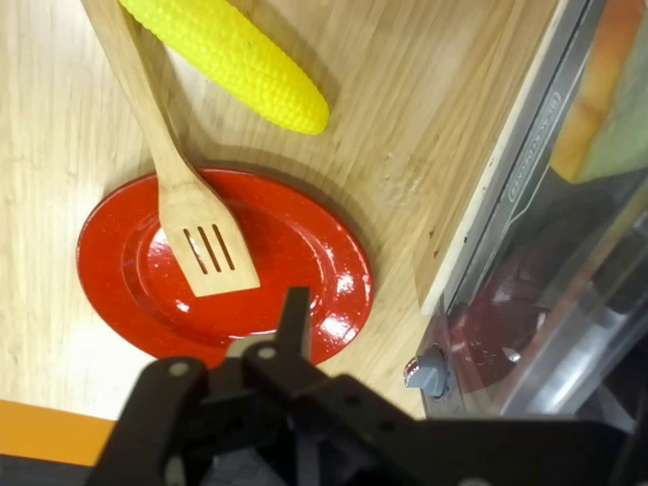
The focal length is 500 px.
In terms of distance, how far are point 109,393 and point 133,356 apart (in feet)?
0.289

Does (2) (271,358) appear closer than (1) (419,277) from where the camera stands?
Yes

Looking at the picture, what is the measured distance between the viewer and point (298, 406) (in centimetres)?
9.5

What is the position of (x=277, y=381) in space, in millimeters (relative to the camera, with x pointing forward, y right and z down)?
(106, -10, 29)

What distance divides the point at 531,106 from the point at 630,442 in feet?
0.747

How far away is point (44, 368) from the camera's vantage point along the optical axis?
56.9 centimetres

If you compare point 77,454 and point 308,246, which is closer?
point 308,246

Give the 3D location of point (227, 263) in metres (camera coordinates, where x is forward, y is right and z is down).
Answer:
(0.400, -0.077, 0.016)

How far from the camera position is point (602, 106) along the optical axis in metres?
0.232

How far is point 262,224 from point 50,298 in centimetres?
23.5

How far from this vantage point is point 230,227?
379mm

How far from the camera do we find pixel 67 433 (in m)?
2.149

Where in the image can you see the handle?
(627,290)

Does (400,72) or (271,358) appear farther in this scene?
(400,72)

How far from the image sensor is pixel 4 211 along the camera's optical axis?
425 millimetres

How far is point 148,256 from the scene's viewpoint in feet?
1.455

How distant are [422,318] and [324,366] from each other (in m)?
0.130

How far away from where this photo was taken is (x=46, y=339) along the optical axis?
0.536 meters
